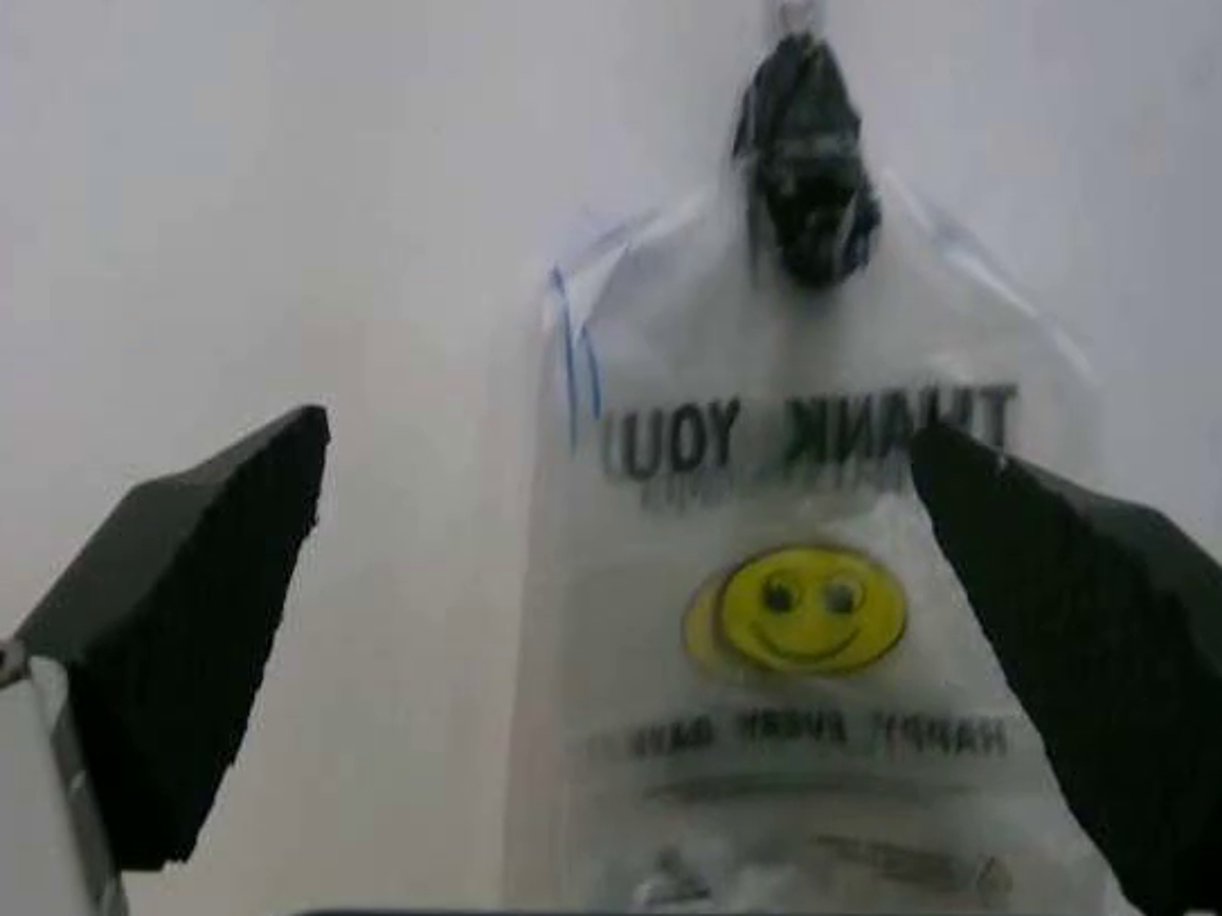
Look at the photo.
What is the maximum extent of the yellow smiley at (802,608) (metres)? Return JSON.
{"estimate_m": 0.131}

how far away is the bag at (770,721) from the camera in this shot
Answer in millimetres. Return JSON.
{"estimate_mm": 449}

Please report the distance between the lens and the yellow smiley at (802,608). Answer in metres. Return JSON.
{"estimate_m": 0.443}

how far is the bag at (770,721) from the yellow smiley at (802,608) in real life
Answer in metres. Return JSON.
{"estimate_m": 0.056}

